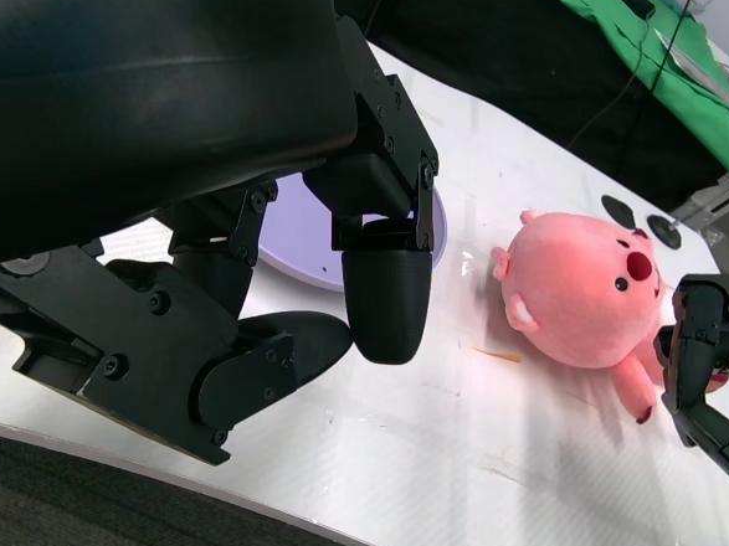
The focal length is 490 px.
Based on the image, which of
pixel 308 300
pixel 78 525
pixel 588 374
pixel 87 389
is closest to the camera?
pixel 87 389

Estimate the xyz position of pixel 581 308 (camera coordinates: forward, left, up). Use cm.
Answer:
(31.8, -14.0, -2.3)

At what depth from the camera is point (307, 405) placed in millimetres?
264

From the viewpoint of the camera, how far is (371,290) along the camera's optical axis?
0.14m

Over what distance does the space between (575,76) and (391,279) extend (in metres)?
0.81

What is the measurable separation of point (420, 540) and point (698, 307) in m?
0.19

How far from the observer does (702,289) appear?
0.831 feet

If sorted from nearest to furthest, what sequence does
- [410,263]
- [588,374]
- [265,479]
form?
[410,263] < [265,479] < [588,374]

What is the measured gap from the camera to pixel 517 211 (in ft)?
1.59

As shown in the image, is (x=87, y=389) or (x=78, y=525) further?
(x=78, y=525)

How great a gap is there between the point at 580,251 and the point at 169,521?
2.458ft

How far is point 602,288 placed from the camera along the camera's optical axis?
0.31m

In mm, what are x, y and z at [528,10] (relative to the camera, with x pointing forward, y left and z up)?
(754, -255, 409)

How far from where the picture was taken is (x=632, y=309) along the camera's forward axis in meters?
0.32

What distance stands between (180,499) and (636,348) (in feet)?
2.38

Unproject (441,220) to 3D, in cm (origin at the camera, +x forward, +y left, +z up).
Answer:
(38.8, -6.1, 4.2)

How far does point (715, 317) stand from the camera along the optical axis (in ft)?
0.81

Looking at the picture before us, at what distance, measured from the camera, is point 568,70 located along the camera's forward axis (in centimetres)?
79.4

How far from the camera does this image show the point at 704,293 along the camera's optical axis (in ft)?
0.83

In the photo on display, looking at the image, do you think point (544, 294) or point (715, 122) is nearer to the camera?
point (544, 294)

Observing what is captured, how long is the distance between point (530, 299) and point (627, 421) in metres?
0.14

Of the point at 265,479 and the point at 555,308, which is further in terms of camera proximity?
the point at 555,308
